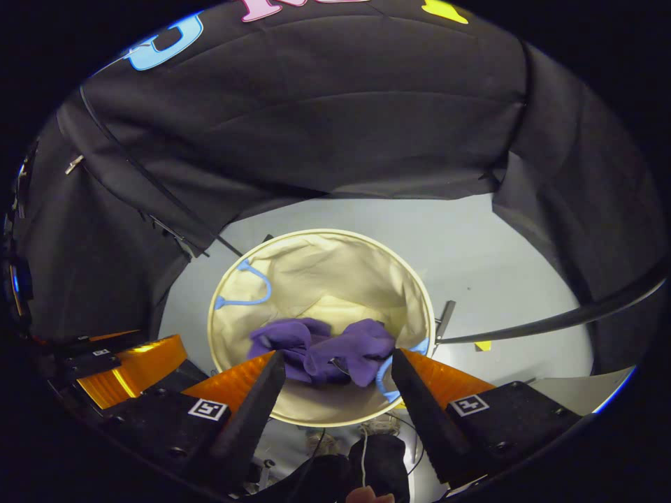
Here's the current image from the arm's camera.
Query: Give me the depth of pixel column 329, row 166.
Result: 77.7 cm
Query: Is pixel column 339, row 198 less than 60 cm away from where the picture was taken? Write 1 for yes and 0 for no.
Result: 0
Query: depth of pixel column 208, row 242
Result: 110.2 cm
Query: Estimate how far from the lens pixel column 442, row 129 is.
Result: 61.9 cm
